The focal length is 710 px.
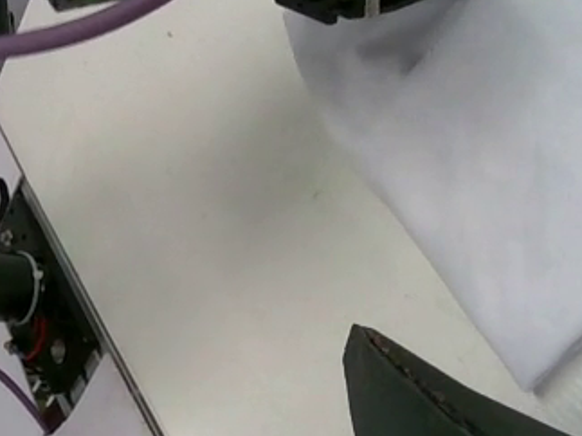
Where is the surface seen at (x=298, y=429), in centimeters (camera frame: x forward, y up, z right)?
(39.9, -12.0, 0.4)

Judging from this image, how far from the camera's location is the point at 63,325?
0.572 m

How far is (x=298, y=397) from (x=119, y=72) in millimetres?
316

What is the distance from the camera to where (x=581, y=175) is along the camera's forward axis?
1.039 ft

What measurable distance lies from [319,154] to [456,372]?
0.478 ft

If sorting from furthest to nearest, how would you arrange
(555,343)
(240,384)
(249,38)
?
(249,38) → (240,384) → (555,343)

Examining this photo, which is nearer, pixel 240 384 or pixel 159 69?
pixel 240 384

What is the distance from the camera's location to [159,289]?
0.500m

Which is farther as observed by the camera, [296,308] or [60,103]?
[60,103]

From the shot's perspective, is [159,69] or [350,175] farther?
[159,69]

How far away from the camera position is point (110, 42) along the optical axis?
59.2 centimetres

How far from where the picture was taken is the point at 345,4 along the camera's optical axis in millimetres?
296

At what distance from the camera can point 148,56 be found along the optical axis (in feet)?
1.798

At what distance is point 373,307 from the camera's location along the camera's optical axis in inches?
14.82

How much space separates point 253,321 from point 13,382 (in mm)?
311

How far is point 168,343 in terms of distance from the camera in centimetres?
48.6

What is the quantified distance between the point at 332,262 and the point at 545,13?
158 mm

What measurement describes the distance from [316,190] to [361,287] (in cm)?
6.5

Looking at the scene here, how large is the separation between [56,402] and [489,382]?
0.383 meters

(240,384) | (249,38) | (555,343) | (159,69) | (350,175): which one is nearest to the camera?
(555,343)

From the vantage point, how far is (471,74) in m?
0.359

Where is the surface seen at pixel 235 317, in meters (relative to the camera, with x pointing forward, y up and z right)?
(0.445, -0.063, -0.036)

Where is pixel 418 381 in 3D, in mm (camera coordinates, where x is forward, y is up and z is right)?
(111, -25, 19)
